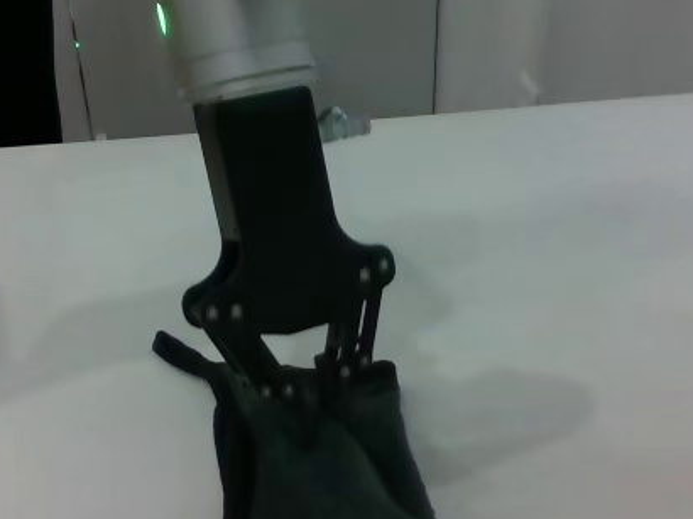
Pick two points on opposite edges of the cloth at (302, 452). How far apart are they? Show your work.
True size ≈ 8.2 cm
Edges: (222, 479), (402, 420)
Apparent size = √((402 - 222)² + (479 - 420)²) = 189 px
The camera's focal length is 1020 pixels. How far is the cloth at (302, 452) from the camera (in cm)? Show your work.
Depth = focal length × true size / apparent size = 1020 × 8.2 / 189 = 44.3 cm
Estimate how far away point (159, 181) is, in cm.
66.5
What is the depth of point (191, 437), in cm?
46.0
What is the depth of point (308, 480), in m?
0.41
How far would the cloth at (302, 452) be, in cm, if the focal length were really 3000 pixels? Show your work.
Depth = focal length × true size / apparent size = 3000 × 8.2 / 189 = 130.2 cm
